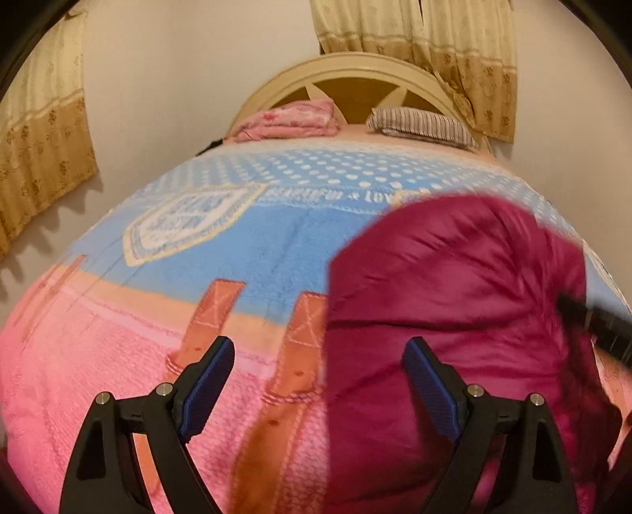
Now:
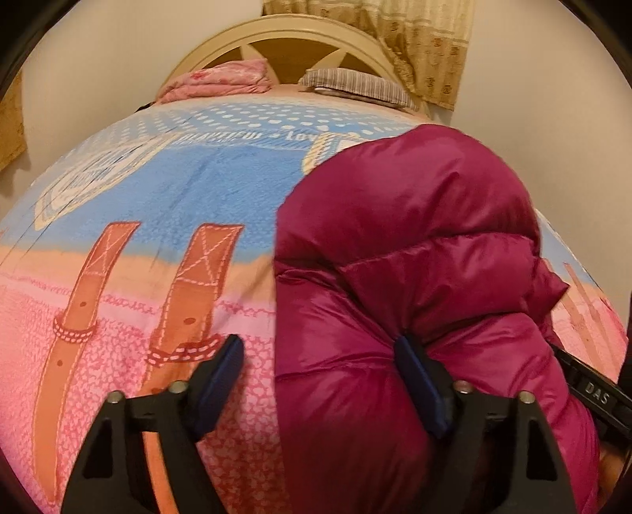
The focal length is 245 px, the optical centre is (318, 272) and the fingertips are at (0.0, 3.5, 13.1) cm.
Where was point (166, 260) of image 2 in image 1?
[274, 321]
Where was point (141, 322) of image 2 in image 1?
[256, 370]
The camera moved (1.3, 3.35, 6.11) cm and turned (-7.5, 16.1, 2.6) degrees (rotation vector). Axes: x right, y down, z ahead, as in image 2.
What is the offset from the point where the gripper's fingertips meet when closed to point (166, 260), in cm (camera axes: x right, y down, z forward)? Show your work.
In image 1: (274, 321)
Lens distortion: too large to triangulate
Depth ~ 17.4 cm
Right of the camera ~ -12.6 cm
Down from the camera ~ -1.0 cm
Offset = (right, down, depth) - fingertips = (-12.6, -1.0, 17.4) - (0.0, 3.5, 13.1) = (-12.6, -4.5, 4.3) cm
Between the fingers? no
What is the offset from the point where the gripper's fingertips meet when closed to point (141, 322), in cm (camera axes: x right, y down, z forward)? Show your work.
In image 1: (256, 370)
Lens distortion: too large to triangulate
Depth ~ 13.5 cm
Right of the camera ~ -12.4 cm
Down from the camera ~ 3.4 cm
Offset = (right, down, depth) - fingertips = (-12.4, 3.4, 13.5) - (0.0, 3.5, 13.1) = (-12.4, -0.1, 0.4) cm
Between the fingers? no
